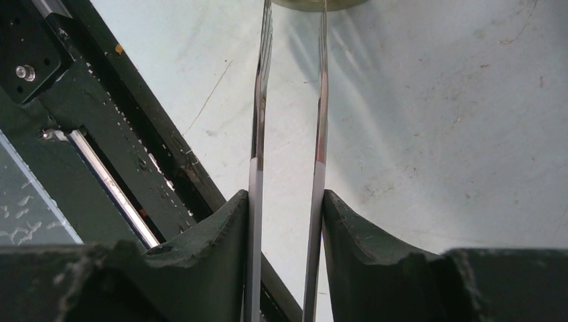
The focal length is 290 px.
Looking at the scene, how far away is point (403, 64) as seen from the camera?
0.672 ft

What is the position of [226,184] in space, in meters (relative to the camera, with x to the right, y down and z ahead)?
(-0.052, 0.019, 0.247)

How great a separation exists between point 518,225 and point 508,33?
0.137m

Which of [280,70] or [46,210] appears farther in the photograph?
[46,210]

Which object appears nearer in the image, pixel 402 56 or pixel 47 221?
pixel 402 56

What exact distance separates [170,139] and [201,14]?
0.107m

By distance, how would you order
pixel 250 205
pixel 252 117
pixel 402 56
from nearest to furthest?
1. pixel 250 205
2. pixel 402 56
3. pixel 252 117

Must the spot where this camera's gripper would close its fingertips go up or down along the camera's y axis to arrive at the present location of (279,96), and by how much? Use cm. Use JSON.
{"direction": "up", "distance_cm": 6.8}

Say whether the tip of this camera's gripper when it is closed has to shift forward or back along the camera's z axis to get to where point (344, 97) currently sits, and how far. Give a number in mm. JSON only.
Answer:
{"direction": "forward", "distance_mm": 67}

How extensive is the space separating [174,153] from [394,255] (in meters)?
0.230

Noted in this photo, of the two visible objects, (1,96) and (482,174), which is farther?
(1,96)

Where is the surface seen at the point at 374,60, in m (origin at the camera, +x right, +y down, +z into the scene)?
(0.064, -0.073, 0.208)

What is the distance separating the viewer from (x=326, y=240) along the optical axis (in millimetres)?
85

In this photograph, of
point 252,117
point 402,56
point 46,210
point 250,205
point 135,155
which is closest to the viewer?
point 250,205

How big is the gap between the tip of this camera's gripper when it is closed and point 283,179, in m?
0.089

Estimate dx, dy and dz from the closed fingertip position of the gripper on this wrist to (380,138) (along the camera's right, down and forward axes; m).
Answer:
(0.072, -0.035, 0.068)

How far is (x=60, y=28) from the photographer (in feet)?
0.799

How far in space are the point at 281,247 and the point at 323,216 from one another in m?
0.156

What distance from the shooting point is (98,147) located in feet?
0.858

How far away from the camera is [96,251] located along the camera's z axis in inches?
1.42

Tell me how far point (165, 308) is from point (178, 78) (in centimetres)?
22.4

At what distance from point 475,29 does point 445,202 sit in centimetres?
12.3

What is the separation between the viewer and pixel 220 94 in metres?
0.233

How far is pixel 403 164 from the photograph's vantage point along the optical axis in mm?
219

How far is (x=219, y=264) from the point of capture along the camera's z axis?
0.064 meters

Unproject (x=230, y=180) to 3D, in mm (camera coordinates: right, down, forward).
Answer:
(-48, 16, 246)

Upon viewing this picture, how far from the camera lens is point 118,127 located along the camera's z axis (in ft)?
0.834
